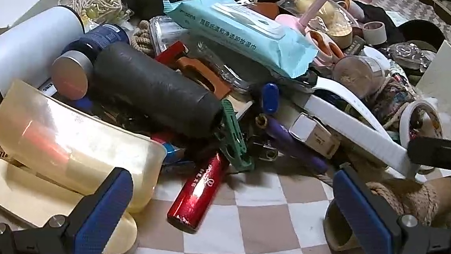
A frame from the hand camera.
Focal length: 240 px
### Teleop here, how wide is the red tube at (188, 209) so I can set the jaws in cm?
2.2

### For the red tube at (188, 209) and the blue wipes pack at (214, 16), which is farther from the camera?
blue wipes pack

